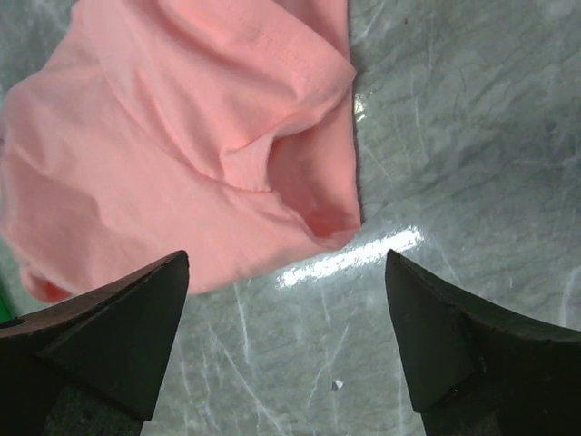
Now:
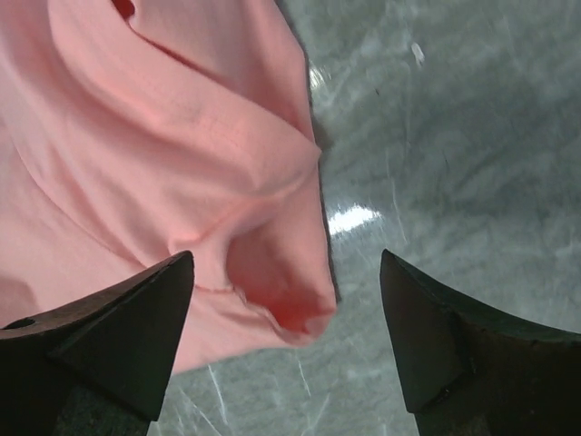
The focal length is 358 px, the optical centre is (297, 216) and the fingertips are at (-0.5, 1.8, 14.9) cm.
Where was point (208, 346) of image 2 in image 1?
[243, 253]
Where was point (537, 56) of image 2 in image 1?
out of view
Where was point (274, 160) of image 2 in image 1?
[316, 77]
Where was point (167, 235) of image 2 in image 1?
[220, 143]
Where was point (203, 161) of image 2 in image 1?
[257, 77]
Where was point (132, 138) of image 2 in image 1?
[202, 54]
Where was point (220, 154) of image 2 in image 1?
[271, 72]
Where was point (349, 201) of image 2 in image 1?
[377, 122]
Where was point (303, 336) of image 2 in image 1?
[330, 241]
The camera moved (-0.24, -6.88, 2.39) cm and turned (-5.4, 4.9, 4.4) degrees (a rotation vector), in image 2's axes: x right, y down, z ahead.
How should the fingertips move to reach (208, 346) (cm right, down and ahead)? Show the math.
Same point in image 1: (243, 253)
Lens distortion: small
With the camera's turn undone = (243, 253) rotated by (5.4, -4.9, -4.4) degrees = (213, 225)
Disparity in y = 225 - 346 = -121 px
Pixels from centre = 225 - 216 = 9 px
Depth = (focal length * move down - pixels from centre * move ahead) / disparity = (358 * (-6.88) - 9 * 2.39) / (-121) = (-2463.04 - 21.51) / (-121) = -2484.55 / (-121) = 20.5 cm
Right of the camera = (x - centre x) * depth / focal length = (208 - 297) * 20.5 / 358 = -5.1 cm
Down from the camera = (y - centre y) * depth / focal length = (346 - 216) * 20.5 / 358 = 7.4 cm
Offset = (right, down, depth) - fingertips = (-5.1, 7.4, 20.5) - (-0.5, 1.8, 14.9) = (-4.6, 5.6, 5.6) cm
Is that point where the fingertips would close? no
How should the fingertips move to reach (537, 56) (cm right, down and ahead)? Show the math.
Same point in image 1: out of view, so can't triangulate
Depth by eye: about 13.2 cm
Right of the camera: about 9.0 cm
Down from the camera: about -6.0 cm
Offset = (right, down, depth) - fingertips = (9.0, -6.0, 13.2) - (-0.5, 1.8, 14.9) = (9.5, -7.8, -1.7) cm
Is that point where the fingertips would close? no
